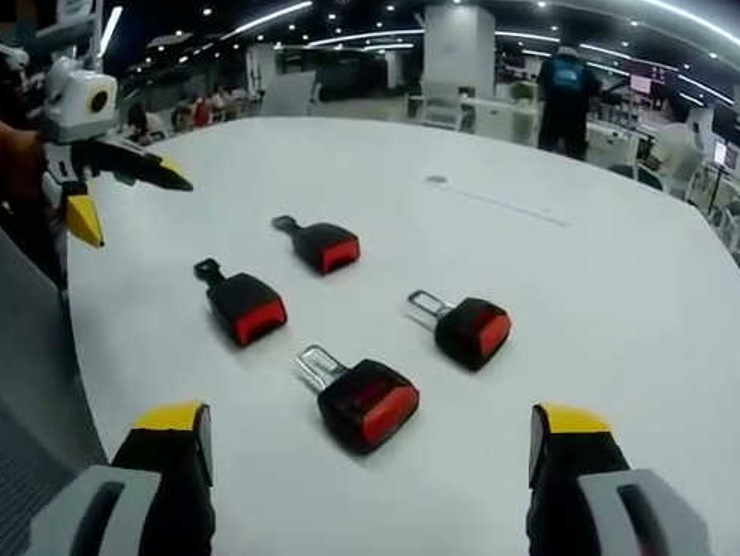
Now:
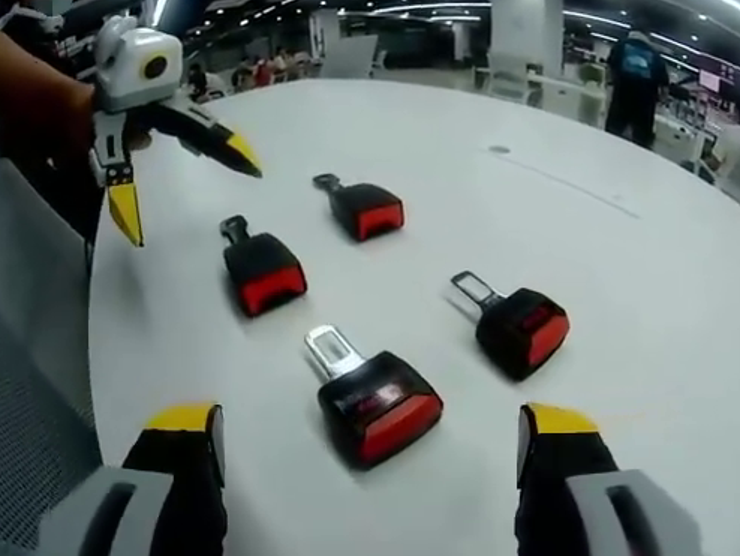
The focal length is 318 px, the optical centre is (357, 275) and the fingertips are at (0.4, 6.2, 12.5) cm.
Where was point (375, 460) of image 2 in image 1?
[373, 445]
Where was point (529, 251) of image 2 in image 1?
[471, 269]
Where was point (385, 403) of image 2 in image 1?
[377, 395]
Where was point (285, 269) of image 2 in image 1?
[269, 302]
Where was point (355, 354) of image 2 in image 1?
[340, 366]
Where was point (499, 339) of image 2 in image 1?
[454, 340]
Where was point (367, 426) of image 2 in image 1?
[364, 415]
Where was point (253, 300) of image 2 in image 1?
[243, 332]
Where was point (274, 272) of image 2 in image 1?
[261, 306]
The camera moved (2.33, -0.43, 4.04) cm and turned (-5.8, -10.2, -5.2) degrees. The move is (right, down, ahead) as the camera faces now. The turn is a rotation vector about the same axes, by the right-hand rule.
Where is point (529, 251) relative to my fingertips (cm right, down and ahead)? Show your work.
Match in image 1: (471, 269)
Lens distortion: too large to triangulate
Depth by eye ≈ 26.9 cm
Right of the camera ≈ 16.3 cm
Down from the camera ≈ -2.3 cm
Offset = (right, down, depth) − fingertips = (16.3, -2.3, 26.9) − (0.4, 6.2, 12.5) = (15.9, -8.5, 14.4) cm
Is that point where the fingertips would close? no
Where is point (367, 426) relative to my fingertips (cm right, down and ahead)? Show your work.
Match in image 1: (364, 415)
Lens distortion: small
Corrected for the turn = (364, 415) rotated by (5.8, 10.2, 5.2) degrees = (409, 383)
Parallax in y = 383 − 426 = -43 px
Pixels from centre = 383 − 275 = 108 px
Depth = (focal length × move down − pixels from centre × move ahead) / parallax = (318 × (-0.43) − 108 × 4.04) / (-43) = (-136.74 − 436.32) / (-43) = -573.06 / (-43) = 13.3 cm
Right of the camera ≈ 0.5 cm
Down from the camera ≈ 6.9 cm
Offset = (right, down, depth) − fingertips = (0.5, 6.9, 13.3) − (0.4, 6.2, 12.5) = (0.1, 0.7, 0.8) cm
Is that point where the fingertips would close? maybe
